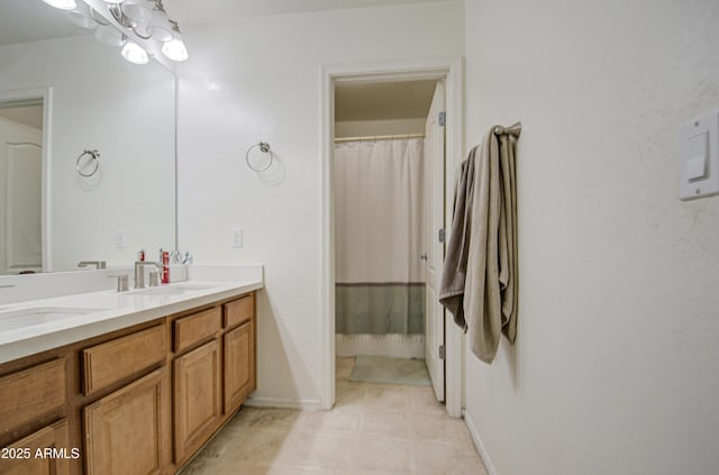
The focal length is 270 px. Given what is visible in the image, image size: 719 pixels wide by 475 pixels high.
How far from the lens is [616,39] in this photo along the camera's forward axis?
0.54 m

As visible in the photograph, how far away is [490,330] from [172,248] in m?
1.93

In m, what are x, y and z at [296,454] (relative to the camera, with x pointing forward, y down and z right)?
(1.35, 1.09, -0.32)

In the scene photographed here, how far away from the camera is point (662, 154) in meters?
0.46

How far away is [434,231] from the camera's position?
1839 millimetres

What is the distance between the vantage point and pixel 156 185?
1.75 m

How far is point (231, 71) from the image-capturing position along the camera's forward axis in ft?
5.94

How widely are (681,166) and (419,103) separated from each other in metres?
2.47

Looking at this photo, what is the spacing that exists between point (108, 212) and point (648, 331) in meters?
2.18

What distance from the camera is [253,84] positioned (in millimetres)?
1792

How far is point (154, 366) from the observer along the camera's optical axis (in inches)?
40.3

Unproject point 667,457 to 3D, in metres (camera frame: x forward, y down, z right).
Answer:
(0.45, 0.37, 0.51)

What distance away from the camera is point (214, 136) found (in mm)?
1829

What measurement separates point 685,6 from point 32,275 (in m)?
2.08

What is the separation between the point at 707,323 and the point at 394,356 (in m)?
2.39

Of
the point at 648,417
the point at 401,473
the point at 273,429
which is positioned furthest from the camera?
the point at 273,429

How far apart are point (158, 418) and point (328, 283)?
98 cm

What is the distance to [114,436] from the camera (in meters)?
0.85

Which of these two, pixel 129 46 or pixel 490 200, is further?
pixel 129 46

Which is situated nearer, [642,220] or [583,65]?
[642,220]

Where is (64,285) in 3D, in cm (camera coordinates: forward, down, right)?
(125, 22, -137)

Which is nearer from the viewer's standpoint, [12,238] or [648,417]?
[648,417]

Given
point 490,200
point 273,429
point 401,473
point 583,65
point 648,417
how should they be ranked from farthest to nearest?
point 273,429 > point 401,473 > point 490,200 > point 583,65 > point 648,417
